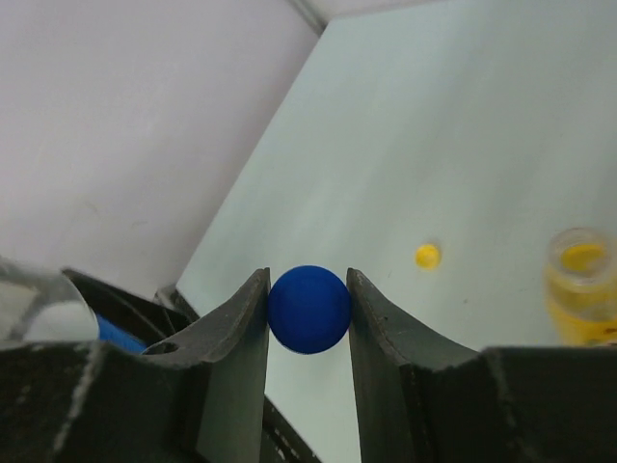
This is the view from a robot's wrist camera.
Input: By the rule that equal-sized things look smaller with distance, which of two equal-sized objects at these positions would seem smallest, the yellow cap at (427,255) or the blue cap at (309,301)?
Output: the yellow cap
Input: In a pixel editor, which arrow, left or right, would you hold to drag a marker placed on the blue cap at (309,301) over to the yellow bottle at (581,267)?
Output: right
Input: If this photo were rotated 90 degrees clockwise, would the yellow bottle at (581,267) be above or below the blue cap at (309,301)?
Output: below
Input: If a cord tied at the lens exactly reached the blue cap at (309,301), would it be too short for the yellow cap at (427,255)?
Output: yes
